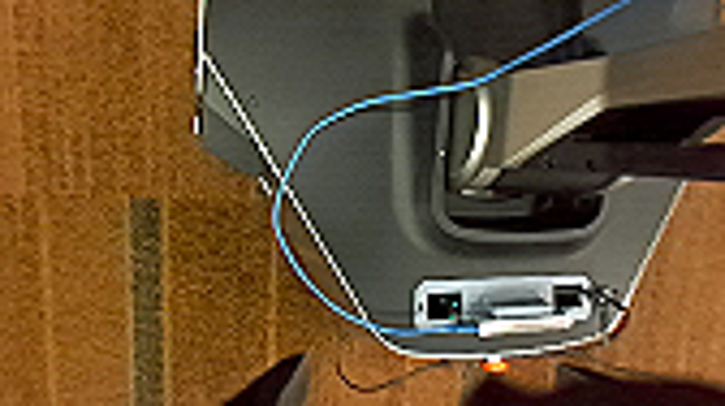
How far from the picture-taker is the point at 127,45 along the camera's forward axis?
0.613 meters

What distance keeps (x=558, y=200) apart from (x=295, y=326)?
50.2 centimetres

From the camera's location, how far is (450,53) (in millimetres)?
365

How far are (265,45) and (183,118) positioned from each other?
1.117ft

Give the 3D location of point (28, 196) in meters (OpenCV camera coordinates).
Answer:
(-0.521, -0.011, 0.610)

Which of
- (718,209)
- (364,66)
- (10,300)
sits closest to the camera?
(364,66)

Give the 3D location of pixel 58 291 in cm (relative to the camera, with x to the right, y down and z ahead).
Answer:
(-49.6, 14.4, 63.8)

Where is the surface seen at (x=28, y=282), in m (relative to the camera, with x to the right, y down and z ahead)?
(-0.536, 0.128, 0.627)

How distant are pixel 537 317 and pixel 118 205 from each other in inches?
25.02

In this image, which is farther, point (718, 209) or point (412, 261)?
point (718, 209)

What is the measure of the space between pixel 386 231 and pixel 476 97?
152mm

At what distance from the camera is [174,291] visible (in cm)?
67.7

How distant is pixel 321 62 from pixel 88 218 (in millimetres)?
503

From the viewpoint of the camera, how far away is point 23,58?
585 mm

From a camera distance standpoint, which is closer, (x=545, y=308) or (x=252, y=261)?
(x=545, y=308)

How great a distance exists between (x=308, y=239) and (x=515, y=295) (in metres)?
0.234

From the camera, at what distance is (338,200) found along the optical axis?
386 millimetres

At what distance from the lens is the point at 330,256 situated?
1.265 feet

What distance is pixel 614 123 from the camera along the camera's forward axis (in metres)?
0.260

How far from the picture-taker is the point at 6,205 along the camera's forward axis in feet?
1.984

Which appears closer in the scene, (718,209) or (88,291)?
(88,291)

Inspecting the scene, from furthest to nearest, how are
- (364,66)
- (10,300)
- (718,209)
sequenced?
(718,209) → (10,300) → (364,66)

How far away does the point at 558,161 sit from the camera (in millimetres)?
285
